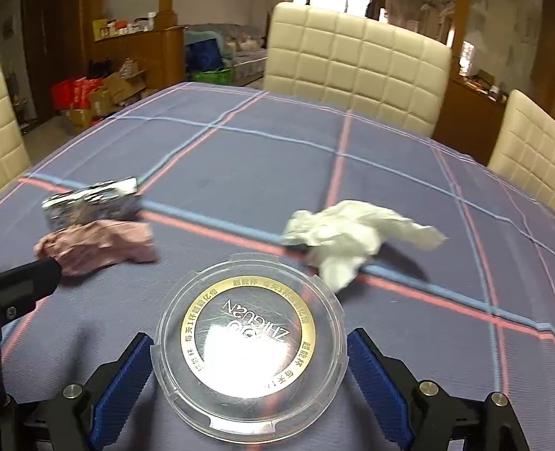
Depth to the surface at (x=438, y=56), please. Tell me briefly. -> The depth at the surface at (x=438, y=56) is 43.2 cm.
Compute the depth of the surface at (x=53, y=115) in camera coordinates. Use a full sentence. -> The z-distance from the camera to the surface at (x=53, y=115) is 234.7 cm.
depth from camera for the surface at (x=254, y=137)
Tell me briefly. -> The depth at the surface at (x=254, y=137) is 30.1 cm.
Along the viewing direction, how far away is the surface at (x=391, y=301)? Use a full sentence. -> The range from the camera to the surface at (x=391, y=301) is 16.0 cm.
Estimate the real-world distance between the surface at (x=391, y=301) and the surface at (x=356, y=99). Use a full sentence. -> Taking depth into account, the surface at (x=391, y=301) and the surface at (x=356, y=99) are 51.3 cm apart.
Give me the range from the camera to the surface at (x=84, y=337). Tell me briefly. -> The depth of the surface at (x=84, y=337) is 11.1 cm.
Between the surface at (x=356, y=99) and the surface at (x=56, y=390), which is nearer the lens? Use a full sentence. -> The surface at (x=56, y=390) and the surface at (x=356, y=99) differ in depth, and the closer of them is the surface at (x=56, y=390).
